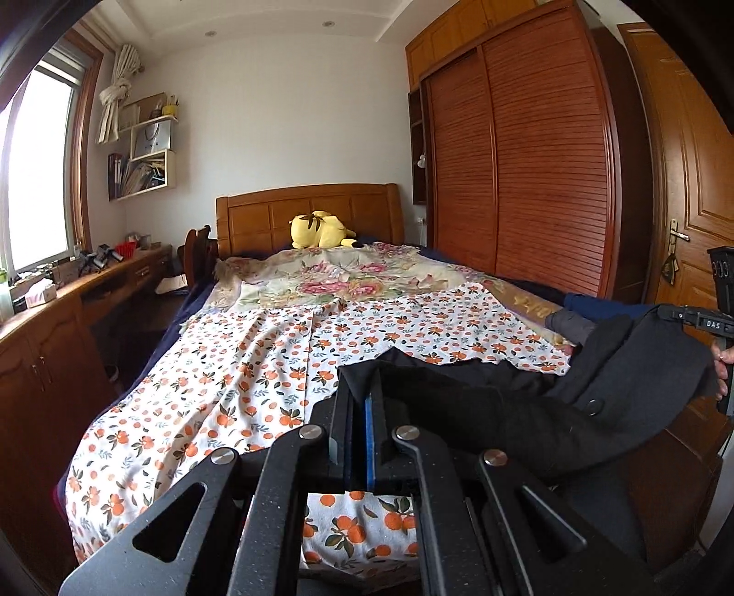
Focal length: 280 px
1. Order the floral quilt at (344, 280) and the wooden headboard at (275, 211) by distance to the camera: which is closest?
Closer: the floral quilt
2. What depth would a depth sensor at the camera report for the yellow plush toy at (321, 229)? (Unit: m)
The camera is 1.86 metres from the yellow plush toy at (321, 229).
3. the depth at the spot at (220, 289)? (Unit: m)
I'd estimate 1.31 metres.
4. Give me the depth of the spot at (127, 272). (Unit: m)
That's 1.18 metres.
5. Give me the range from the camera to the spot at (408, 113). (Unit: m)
That's 2.02 metres.
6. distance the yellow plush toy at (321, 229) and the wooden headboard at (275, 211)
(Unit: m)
Roughly 0.41 metres in a straight line.
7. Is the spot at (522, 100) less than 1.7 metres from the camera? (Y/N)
Y
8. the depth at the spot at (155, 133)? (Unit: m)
That's 1.34 metres.
